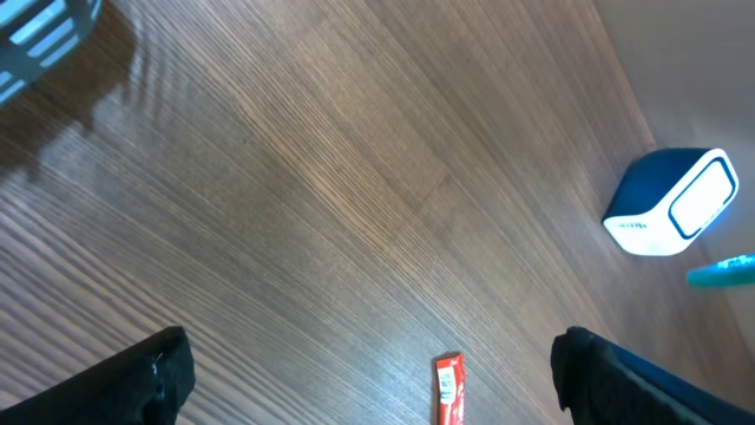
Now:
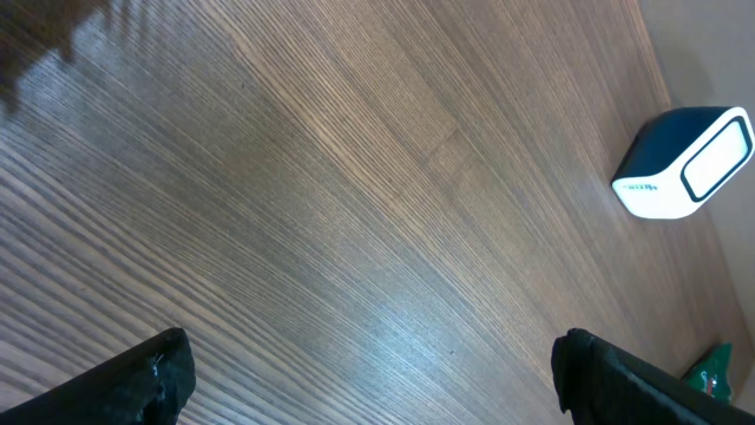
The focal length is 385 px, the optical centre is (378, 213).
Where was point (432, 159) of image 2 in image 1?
[425, 204]
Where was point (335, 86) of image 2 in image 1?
[331, 139]
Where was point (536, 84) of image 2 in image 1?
[523, 130]
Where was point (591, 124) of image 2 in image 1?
[579, 166]
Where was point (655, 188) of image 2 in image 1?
[645, 226]
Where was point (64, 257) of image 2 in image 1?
[70, 308]
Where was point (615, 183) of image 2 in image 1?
[606, 222]
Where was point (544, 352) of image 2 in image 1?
[545, 392]
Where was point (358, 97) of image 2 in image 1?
[353, 148]
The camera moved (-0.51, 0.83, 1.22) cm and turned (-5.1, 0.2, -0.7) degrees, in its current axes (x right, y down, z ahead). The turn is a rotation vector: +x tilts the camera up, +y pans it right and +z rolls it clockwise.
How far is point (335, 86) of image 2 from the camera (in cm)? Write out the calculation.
Same point in image 1: (331, 139)
Lens distortion: small
Without the rotation = (331, 139) rotated by (5.1, -0.2, 0.7) degrees = (330, 102)
Shift in y = 102 - 86 = 16 px
Pixels from centre = 102 - 213 = -111 px
Depth = (focal length * move down - pixels from centre * move ahead) / shift = (385 * 0.83 - (-111) * 1.22) / 16 = (319.55 - (-135.42)) / 16 = 454.97 / 16 = 28.4 cm
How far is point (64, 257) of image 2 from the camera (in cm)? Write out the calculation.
Same point in image 1: (70, 308)
Lens distortion: small
Without the rotation = (70, 308) rotated by (5.1, -0.2, 0.7) degrees = (72, 269)
Shift in y = 269 - 257 = 12 px
Pixels from centre = 269 - 213 = 56 px
Depth = (focal length * move down - pixels from centre * move ahead) / shift = (385 * 0.83 - 56 * 1.22) / 12 = (319.55 - 68.32) / 12 = 251.23 / 12 = 20.9 cm
